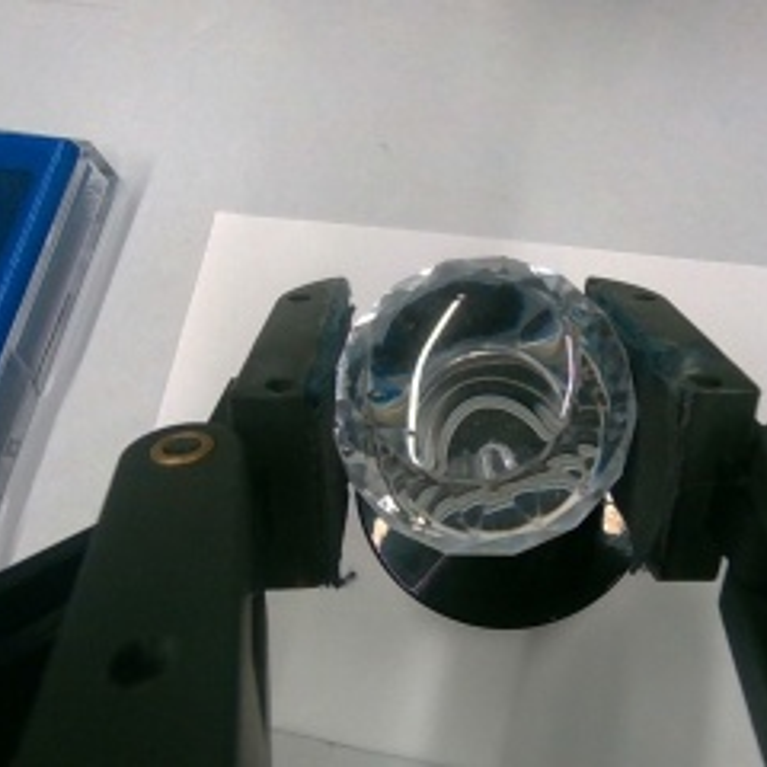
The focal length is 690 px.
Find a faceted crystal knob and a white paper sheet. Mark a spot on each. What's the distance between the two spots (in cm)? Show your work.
Faceted crystal knob: at (484, 388), depth ≈ 10.1 cm
White paper sheet: at (602, 688), depth ≈ 12.4 cm
Offset across the image ≈ 5.9 cm
Depth offset = 12.4 - 10.1 = 2.3 cm
Straight-line distance = sqrt(offset across the image^2 + depth offset^2) = sqrt(5.9^2 + 2.3^2) = 6.3 cm
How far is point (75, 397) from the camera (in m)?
0.152
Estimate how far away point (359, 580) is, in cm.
13.4
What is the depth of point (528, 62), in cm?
16.4
